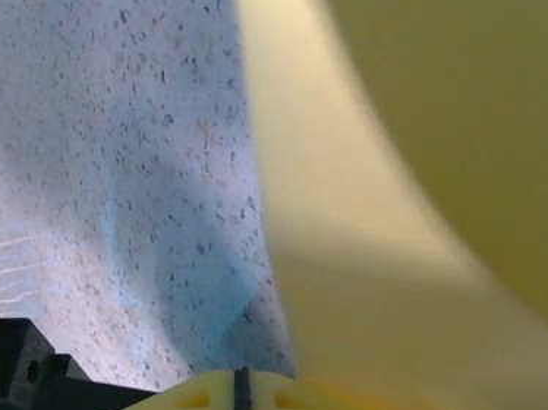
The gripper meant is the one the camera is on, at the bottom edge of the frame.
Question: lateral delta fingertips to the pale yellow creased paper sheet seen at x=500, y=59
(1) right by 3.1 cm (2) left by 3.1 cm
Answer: 1

